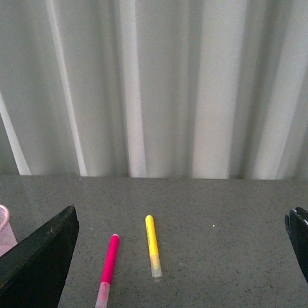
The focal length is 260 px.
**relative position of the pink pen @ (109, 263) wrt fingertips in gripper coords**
Along the gripper's own axes, the pink pen @ (109, 263) is offset from the fingertips by 8.7 centimeters left, 28.7 centimeters down and 19.6 centimeters forward.

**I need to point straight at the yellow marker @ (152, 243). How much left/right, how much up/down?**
The end effector points straight at the yellow marker @ (152, 243) after shifting 1.7 centimeters left and 28.4 centimeters down.

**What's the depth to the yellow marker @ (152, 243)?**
Seen from the camera, the yellow marker @ (152, 243) lies at a depth of 44.4 centimeters.

